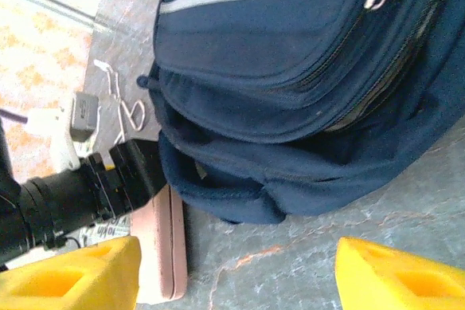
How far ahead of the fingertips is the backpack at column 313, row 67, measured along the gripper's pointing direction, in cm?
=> Still 6.7 cm.
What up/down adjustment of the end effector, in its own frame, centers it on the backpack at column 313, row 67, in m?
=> It's 0.039 m up in the gripper's frame.
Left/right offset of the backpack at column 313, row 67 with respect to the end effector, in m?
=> Just about 0.032 m to the right.
